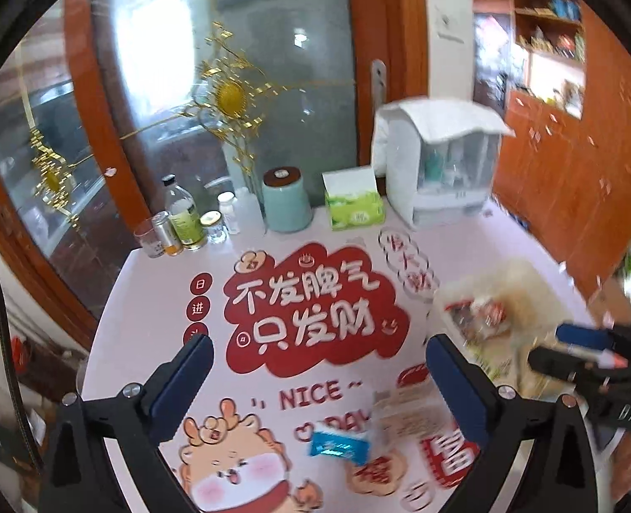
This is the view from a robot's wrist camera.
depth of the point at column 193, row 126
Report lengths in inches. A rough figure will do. 20
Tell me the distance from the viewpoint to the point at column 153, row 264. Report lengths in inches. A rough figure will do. 23
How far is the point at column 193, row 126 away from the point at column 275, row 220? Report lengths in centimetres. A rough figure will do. 31
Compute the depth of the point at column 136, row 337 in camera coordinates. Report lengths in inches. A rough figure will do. 17
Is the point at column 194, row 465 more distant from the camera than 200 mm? yes
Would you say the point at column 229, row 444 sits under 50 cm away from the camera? yes
